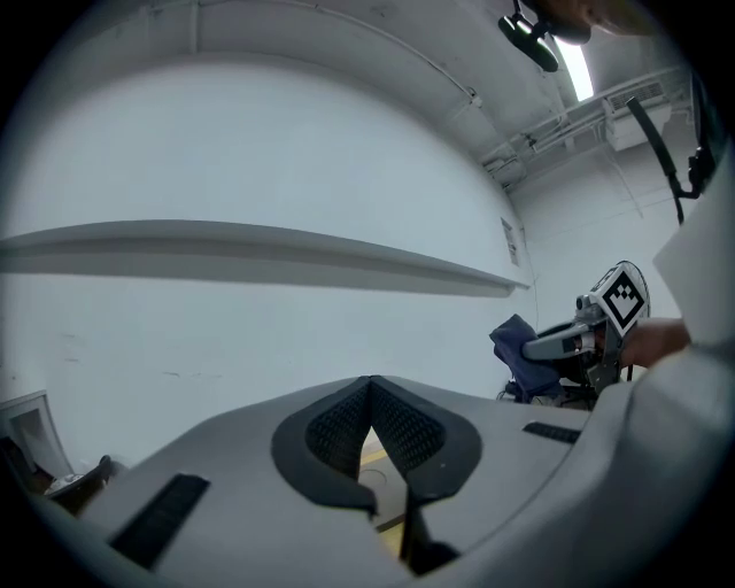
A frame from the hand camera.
Is the spot at pixel [268, 159] or the spot at pixel [456, 177] the nearer one?
(A) the spot at pixel [456, 177]
(B) the spot at pixel [268, 159]
B
Is the spot at pixel [442, 400] or the spot at pixel [417, 231] the nearer one?
(A) the spot at pixel [442, 400]
(B) the spot at pixel [417, 231]
A
Is the spot at pixel [317, 171] or the spot at pixel [427, 217] the nearer one?
(A) the spot at pixel [317, 171]
(B) the spot at pixel [427, 217]
A
Compute the depth of the spot at pixel [229, 376] in camera coordinates.
(A) 48 cm
(B) 69 cm
A
Any idea how far the spot at pixel [456, 177] is from the spot at pixel [417, 231]?
(A) 47 cm
(B) 92 cm
(C) 180 cm
(D) 24 cm
B
I'm wondering how far the spot at pixel [317, 171] is from the spot at pixel [442, 400].
(A) 161 cm
(B) 77 cm
B
